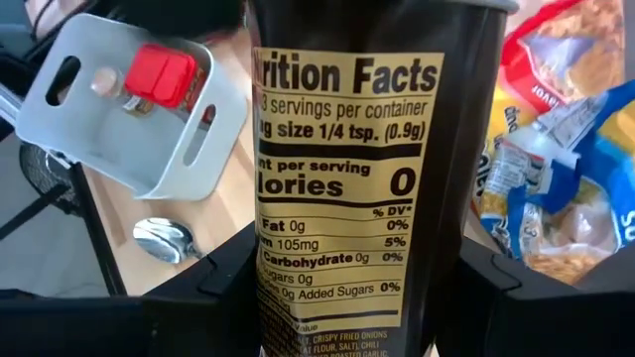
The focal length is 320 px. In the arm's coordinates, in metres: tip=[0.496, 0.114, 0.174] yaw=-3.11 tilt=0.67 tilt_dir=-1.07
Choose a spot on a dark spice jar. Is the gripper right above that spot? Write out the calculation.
Dark spice jar: at (357, 188)
Where the gripper would land: (346, 230)
Error right in the picture: about 0.015 m
Error up in the picture: about 0.005 m
Picture right, in the arm's axes = (cos(yaw), sin(yaw)) = (cos(-3.11), sin(-3.11)) = (-1.000, -0.032)
Picture up, in the arm's axes = (-sin(yaw), cos(yaw)) = (0.032, -1.000)
Move = error right * picture right + error up * picture up = 0.015 * (-1.000, -0.032) + 0.005 * (0.032, -1.000) = (-0.015, -0.005) m
Target = tip + move = (0.496, 0.114) + (-0.015, -0.005) = (0.481, 0.109) m
Distance to move = sqrt((-0.015)^2 + (-0.005)^2) = 0.016 m
Lined up (within 0.02 m)? 0.016 < 0.02, so yes
